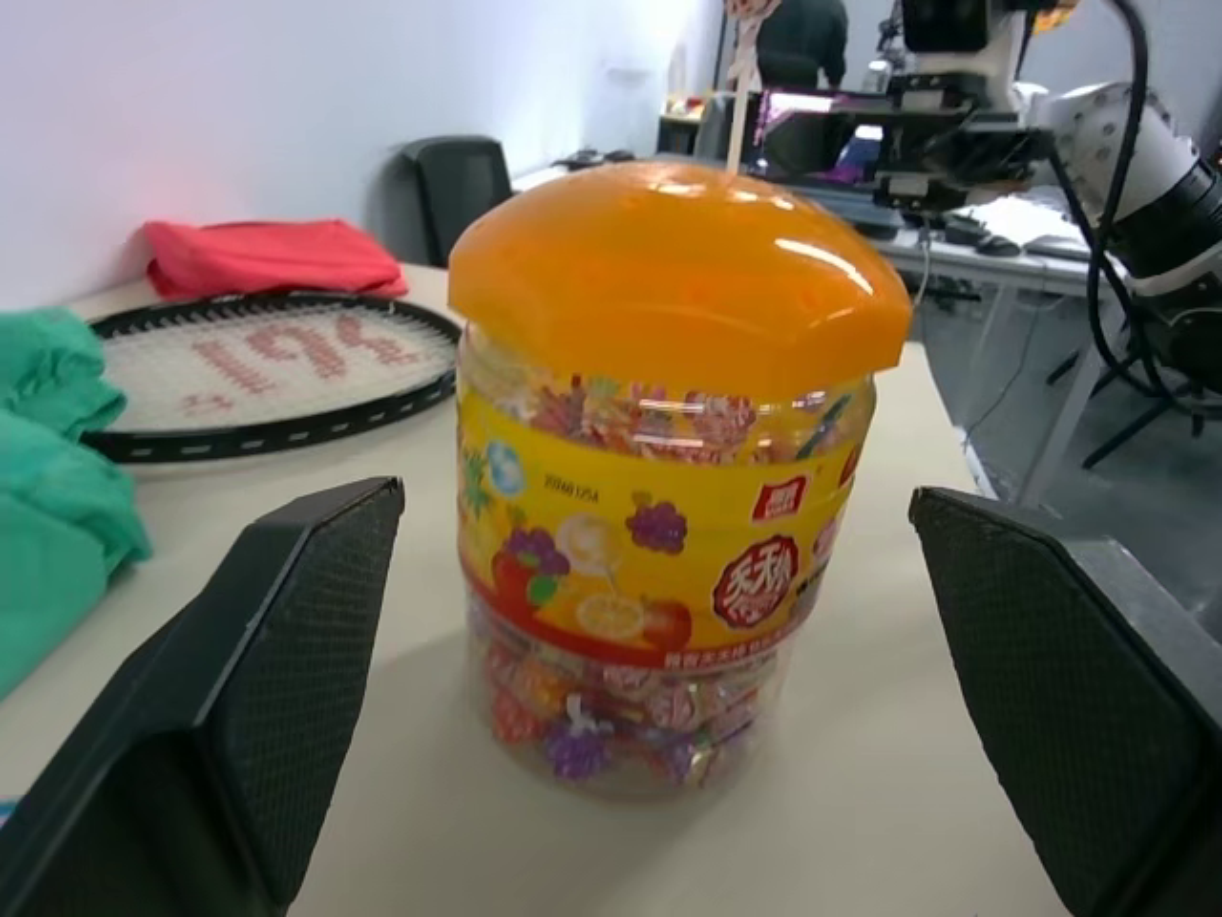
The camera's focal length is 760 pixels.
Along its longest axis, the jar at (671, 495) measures 0.190 m.
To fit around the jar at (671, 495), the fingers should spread 0.112 m.
